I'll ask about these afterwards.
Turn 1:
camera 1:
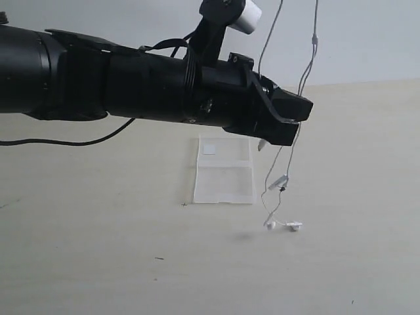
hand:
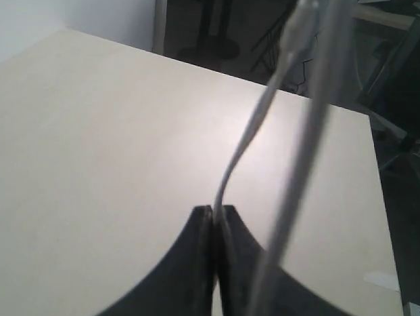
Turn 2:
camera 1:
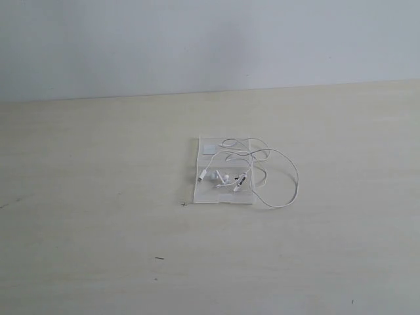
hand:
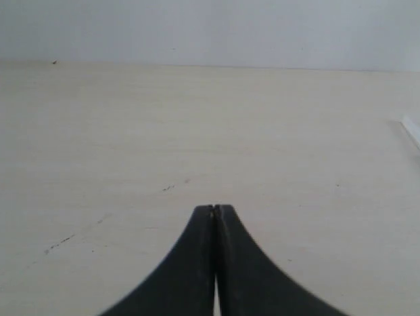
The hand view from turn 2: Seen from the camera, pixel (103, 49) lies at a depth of 63 centimetres.
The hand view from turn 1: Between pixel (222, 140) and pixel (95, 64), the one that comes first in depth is pixel (222, 140).
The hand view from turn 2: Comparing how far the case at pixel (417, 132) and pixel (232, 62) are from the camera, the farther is pixel (232, 62).
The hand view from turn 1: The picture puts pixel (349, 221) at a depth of 47 centimetres.
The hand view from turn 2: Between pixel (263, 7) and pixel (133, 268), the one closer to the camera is pixel (133, 268).
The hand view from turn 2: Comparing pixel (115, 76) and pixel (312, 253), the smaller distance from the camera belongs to pixel (312, 253).
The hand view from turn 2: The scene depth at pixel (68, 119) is 48 centimetres.
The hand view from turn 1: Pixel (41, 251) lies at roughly 37 centimetres from the camera.
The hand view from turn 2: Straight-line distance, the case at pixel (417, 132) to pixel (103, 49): 55 centimetres.
